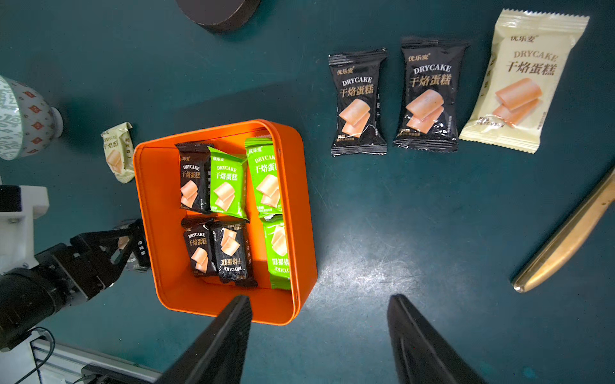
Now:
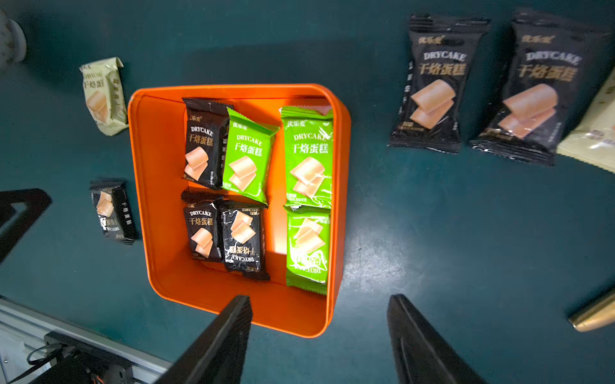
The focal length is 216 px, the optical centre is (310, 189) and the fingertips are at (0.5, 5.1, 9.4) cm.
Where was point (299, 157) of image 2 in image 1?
[261, 175]
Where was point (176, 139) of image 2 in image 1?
[173, 177]
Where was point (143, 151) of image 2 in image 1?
[147, 191]
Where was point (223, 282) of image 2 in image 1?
[220, 293]
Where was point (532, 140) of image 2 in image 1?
[435, 133]
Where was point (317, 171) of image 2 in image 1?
[276, 184]
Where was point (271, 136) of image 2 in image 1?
[242, 163]
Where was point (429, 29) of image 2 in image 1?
[342, 64]
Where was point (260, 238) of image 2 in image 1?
[245, 249]
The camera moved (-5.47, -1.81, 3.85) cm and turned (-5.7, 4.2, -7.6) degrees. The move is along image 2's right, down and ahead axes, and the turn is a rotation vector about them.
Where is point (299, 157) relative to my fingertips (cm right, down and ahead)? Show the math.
Match in image 1: (261, 175)
Lens distortion: small
Without the rotation = (261, 175) rotated by (5.7, -4.2, 7.6) degrees = (247, 145)
Parallax in x = 247 - 299 = -52 px
Pixels from centre = 247 - 310 = -63 px
Depth = (focal length · move right - pixels from centre · move ahead) / parallax = (216 · (-5.47) - (-63) · 3.85) / (-52) = (-1181.52 - (-242.55)) / (-52) = -938.97 / (-52) = 18.1 cm
Right of the camera ≈ -0.9 cm
Down from the camera ≈ -2.5 cm
From the fingertips = (right, down, depth) - fingertips = (-0.9, -2.5, 18.1) - (0.5, 5.1, 9.4) = (-1.4, -7.6, 8.7) cm
Between the fingers? no
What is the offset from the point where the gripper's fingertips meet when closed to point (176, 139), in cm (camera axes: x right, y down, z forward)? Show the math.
Match in image 1: (173, 177)
Lens distortion: small
Without the rotation = (173, 177) rotated by (5.7, -4.2, 7.6) degrees = (152, 134)
Parallax in x = 152 - 176 = -24 px
Pixels from centre = 152 - 310 = -158 px
Depth = (focal length · move right - pixels from centre · move ahead) / parallax = (216 · (-5.47) - (-158) · 3.85) / (-24) = (-1181.52 - (-608.3)) / (-24) = -573.22 / (-24) = 23.9 cm
Right of the camera ≈ -15.0 cm
Down from the camera ≈ -5.1 cm
From the fingertips = (right, down, depth) - fingertips = (-15.0, -5.1, 23.9) - (0.5, 5.1, 9.4) = (-15.5, -10.2, 14.5) cm
Between the fingers? no
